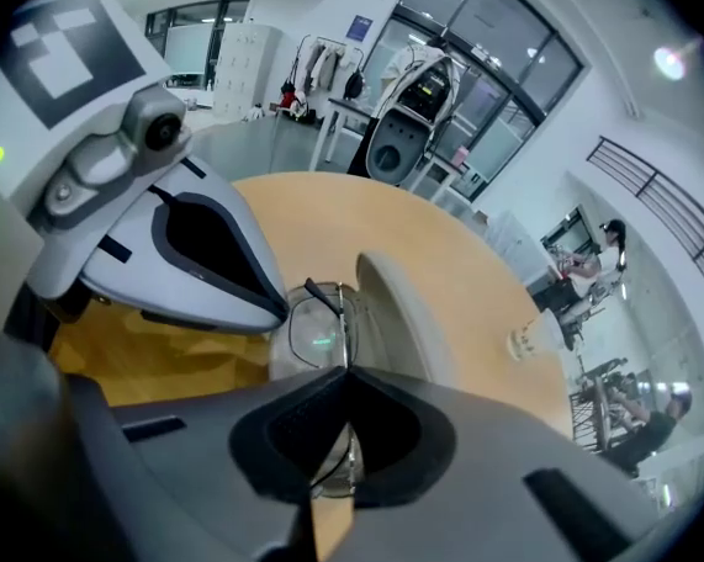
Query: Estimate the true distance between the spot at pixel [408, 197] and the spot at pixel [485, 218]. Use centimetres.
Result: 446.0cm.
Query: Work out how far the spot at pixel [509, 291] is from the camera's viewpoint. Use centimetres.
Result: 38.8cm.
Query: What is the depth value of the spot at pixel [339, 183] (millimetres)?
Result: 325mm.
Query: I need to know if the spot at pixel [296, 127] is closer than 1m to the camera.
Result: No.
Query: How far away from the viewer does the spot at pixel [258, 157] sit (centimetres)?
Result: 173.8cm.
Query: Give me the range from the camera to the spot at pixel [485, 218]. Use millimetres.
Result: 3584mm.
